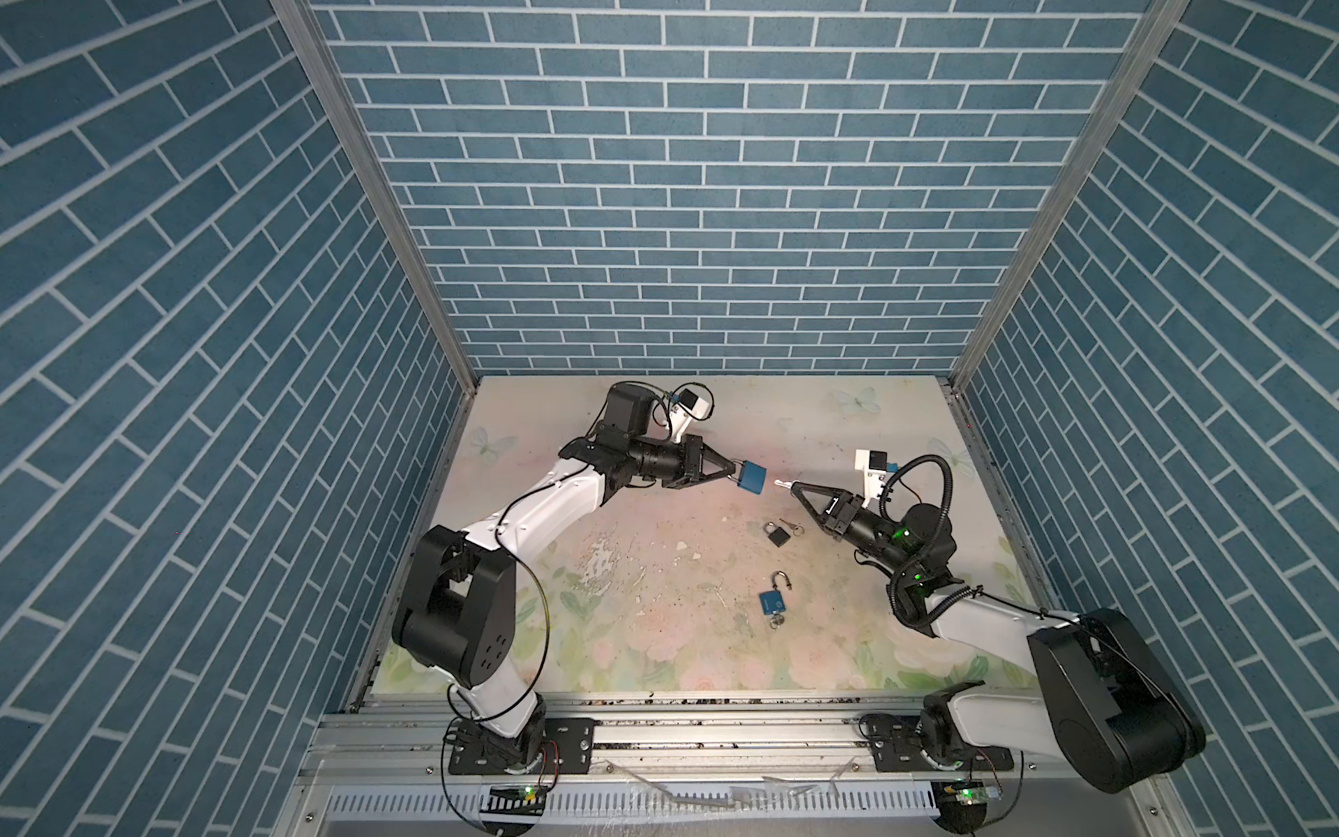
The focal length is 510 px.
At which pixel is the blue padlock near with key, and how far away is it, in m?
(772, 602), 0.883 m
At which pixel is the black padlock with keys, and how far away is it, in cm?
(779, 535), 97.8 cm
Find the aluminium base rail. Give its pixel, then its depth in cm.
(666, 766), 74.6 cm
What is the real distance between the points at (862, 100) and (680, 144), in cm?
29.3
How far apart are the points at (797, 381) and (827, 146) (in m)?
0.530
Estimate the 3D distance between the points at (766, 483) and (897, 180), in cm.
58.6
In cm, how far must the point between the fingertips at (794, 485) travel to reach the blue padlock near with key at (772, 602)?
22.8
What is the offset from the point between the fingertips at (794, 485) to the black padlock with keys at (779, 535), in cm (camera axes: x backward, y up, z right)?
-17.9, -11.6, 0.5
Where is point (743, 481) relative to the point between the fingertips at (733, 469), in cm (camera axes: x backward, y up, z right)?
0.0, -1.9, 1.5
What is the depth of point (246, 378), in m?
0.646
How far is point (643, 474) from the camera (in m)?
0.748
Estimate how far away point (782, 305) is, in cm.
110.1
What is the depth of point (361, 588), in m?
0.869
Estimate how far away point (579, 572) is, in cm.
93.0
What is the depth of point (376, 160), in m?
0.866
